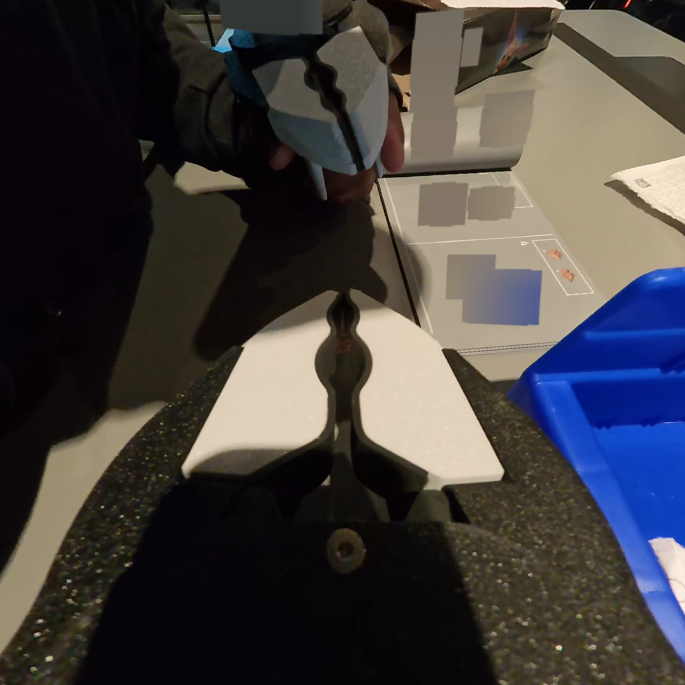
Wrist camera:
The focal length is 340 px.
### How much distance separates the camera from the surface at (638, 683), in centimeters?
4.2 centimeters

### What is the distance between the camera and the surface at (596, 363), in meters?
0.129 meters

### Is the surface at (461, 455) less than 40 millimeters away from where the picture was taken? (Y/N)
N

